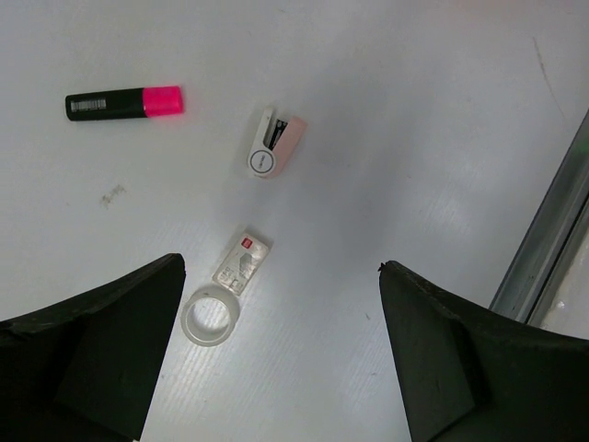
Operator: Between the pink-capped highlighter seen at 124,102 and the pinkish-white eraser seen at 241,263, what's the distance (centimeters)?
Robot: I get 18.2 cm.
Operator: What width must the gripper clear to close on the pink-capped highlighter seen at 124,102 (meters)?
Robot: It's about 0.025 m across.
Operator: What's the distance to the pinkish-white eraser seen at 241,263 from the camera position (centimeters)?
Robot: 33.8 cm from the camera.
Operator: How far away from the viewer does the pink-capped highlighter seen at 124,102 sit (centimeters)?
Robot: 32.8 cm or so.
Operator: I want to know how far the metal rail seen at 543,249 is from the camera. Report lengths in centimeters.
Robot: The metal rail seen at 543,249 sits about 37.4 cm away.
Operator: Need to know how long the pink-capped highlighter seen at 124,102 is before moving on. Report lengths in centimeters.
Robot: Around 10.7 cm long.
